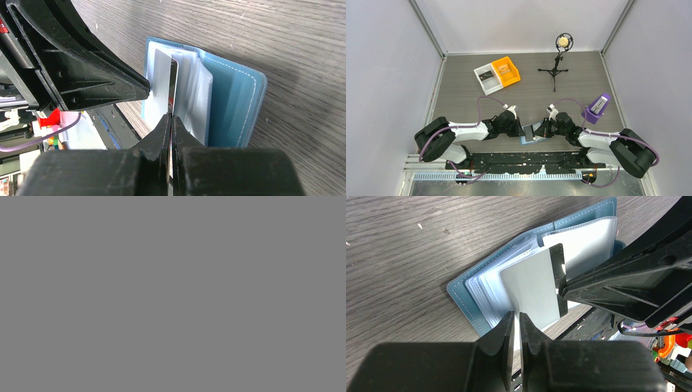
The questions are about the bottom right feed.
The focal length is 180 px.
From the jaws, how far left or right is the card holder at [469, 298]?
1.3 in left
find the forward offset of the thin stiff card at [531, 288] from the fingertips along the gripper's axis
approx. 0.7 in
Would the gripper have to move left or right to meet the thin stiff card at [531, 288]?
right
